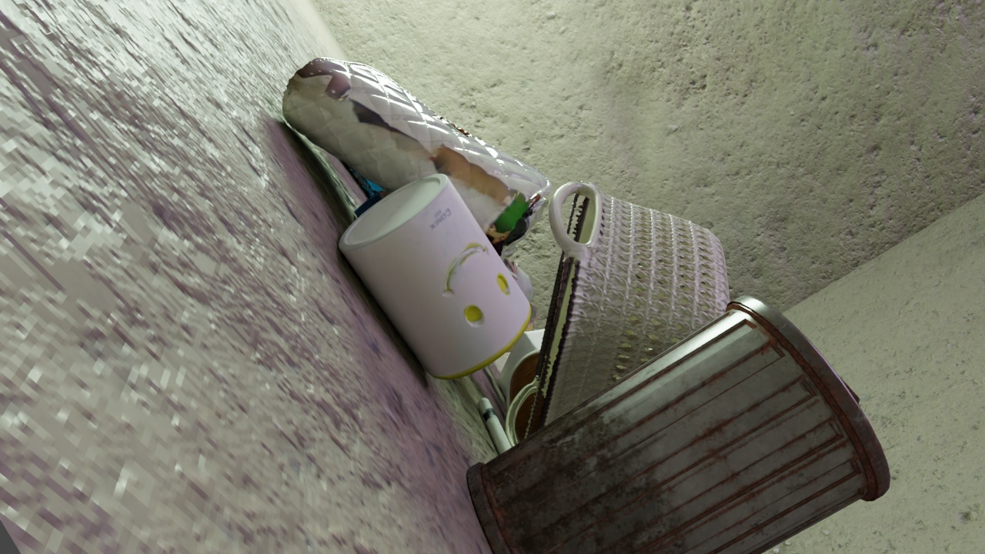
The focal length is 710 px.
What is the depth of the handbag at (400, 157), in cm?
53.5
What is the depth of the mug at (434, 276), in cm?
45.1
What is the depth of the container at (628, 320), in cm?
58.9
